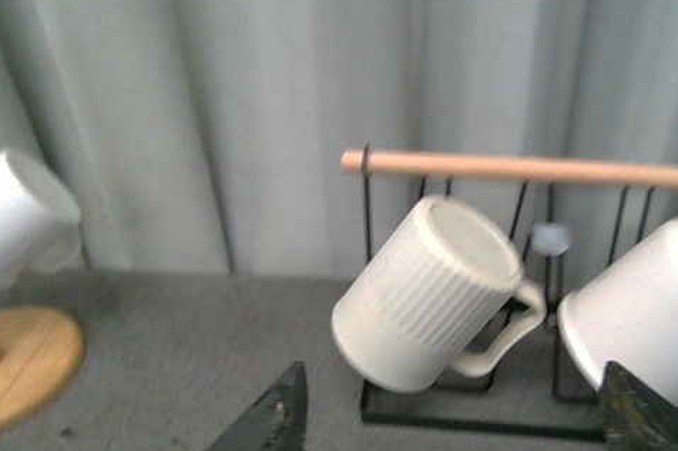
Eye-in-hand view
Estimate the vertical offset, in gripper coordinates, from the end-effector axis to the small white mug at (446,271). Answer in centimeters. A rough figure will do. Move the gripper 9 centimeters down.
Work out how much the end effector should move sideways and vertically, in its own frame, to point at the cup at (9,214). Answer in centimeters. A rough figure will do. Go 25 centimeters to the left and 9 centimeters down.
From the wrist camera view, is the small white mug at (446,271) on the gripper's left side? nope
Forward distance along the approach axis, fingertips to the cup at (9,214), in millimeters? 239 millimeters from the fingertips.
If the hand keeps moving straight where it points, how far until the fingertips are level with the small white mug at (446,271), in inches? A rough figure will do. Something like 7 inches.
